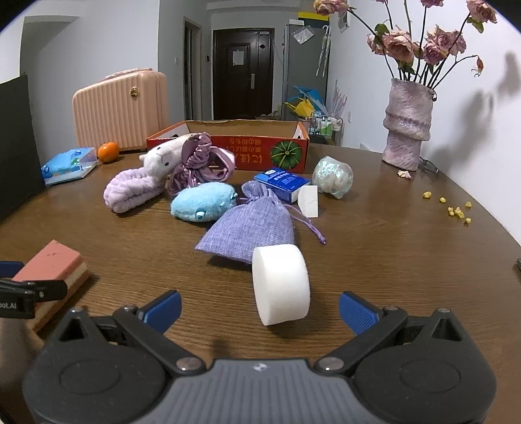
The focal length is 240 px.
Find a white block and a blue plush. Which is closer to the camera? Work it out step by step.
White block: pixel (309, 200), depth ≈ 32.4 cm
Blue plush: pixel (201, 201), depth ≈ 28.7 cm
Comparison: 28.7 < 32.4
Closer to the camera: blue plush
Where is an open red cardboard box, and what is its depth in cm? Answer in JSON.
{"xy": [254, 150], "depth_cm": 43.9}
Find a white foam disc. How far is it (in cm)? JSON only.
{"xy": [279, 284], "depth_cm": 15.5}
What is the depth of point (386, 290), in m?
0.220
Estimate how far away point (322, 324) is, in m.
0.190
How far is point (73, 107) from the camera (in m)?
0.502
